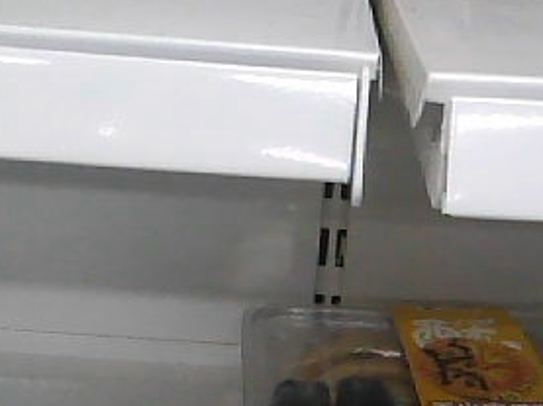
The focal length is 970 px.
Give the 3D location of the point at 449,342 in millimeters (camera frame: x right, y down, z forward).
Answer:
(99, 78, 537)

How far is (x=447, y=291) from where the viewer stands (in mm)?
656

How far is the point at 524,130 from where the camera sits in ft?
0.748

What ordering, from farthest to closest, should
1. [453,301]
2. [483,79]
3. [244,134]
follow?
1. [453,301]
2. [244,134]
3. [483,79]

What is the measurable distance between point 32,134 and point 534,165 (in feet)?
0.424

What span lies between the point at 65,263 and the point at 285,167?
1.447ft

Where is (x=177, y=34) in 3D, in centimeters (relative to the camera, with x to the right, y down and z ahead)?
(-2.6, -4.6, 26.9)

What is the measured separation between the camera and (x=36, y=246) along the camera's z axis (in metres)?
0.666

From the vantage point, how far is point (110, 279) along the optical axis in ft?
2.202

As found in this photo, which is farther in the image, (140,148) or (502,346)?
(502,346)

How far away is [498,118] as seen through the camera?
0.749 feet

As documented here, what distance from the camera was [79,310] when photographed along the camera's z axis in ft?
2.234

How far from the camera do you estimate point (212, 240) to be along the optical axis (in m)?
0.656

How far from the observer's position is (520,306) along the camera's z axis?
65.4 centimetres

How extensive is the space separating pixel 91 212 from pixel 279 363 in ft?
0.647

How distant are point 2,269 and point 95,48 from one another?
0.442 m

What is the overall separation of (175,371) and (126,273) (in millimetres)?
77

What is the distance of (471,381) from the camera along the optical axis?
496 millimetres

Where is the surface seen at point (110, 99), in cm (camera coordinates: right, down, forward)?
(-4.2, -2.7, 25.7)

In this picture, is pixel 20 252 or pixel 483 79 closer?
pixel 483 79

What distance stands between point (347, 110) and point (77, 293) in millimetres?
459

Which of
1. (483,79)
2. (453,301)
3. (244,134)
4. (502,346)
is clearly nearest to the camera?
(483,79)

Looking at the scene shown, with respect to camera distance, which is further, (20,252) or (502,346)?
(20,252)
